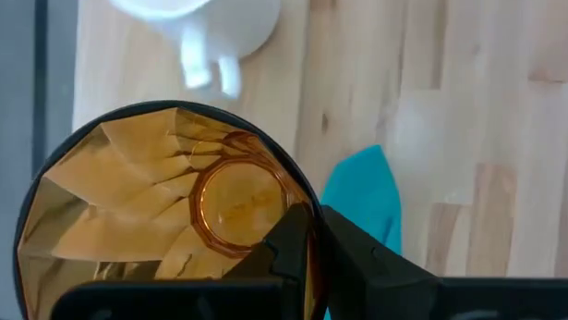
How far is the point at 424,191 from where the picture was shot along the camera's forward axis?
347 millimetres

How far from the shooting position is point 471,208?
0.336 metres

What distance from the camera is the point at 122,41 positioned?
9.88 inches

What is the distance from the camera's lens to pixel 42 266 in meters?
0.089

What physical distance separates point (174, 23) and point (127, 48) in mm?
123

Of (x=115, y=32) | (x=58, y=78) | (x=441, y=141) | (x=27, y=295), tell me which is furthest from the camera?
(x=58, y=78)

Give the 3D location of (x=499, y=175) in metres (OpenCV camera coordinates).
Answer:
(0.240, 0.017, 0.331)

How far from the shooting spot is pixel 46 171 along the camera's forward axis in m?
0.090

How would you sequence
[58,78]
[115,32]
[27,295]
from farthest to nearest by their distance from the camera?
[58,78] → [115,32] → [27,295]

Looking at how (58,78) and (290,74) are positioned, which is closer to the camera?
(290,74)

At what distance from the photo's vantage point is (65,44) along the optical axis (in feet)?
4.690

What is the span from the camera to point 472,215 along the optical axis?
1.102 ft

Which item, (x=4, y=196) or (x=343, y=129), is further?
(x=4, y=196)

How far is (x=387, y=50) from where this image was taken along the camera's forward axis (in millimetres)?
357

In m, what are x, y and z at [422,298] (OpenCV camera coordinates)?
(0.018, 0.018, 0.039)

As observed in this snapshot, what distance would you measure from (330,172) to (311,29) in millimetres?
181

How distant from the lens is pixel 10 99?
1.496 metres

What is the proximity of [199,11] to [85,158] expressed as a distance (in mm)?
93

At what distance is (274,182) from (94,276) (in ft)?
0.228

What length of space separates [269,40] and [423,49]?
0.615 ft

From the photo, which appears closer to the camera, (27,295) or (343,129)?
(27,295)

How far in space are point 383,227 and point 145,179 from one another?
29.1cm

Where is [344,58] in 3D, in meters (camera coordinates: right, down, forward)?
(0.073, -0.124, 0.367)
